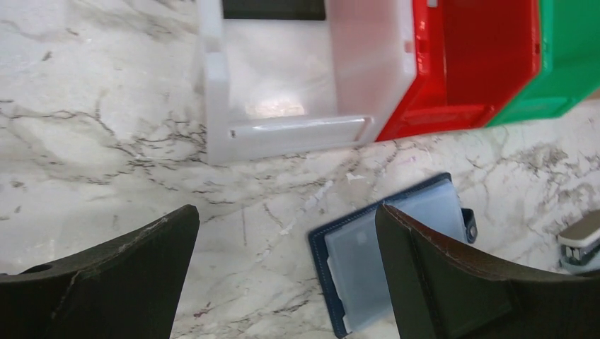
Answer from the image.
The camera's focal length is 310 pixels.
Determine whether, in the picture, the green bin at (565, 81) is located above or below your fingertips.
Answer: above
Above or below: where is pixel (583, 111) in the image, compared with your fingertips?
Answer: above
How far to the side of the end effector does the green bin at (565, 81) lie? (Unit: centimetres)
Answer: right 25.3 cm
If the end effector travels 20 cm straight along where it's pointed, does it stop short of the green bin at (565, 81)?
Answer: no
